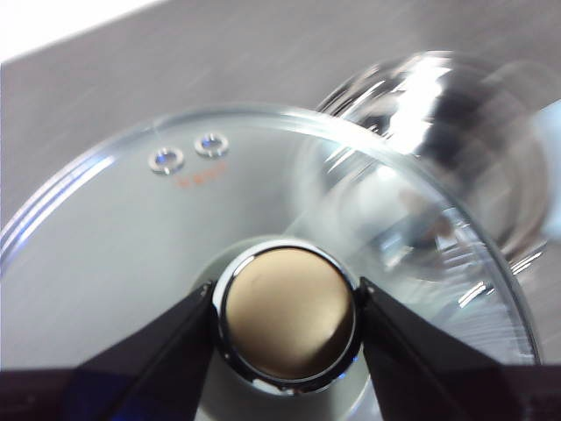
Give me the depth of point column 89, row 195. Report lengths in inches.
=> It's roughly 6.9 in from the lens.
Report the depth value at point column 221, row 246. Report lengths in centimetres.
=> Roughly 17.9 cm from the viewpoint.
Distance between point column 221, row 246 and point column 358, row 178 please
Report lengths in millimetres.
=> It's about 72 mm.
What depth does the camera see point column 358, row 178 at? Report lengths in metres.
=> I'd estimate 0.190 m.
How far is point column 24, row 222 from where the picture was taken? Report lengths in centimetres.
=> The depth is 16.7 cm.
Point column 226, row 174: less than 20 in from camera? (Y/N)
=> Y.
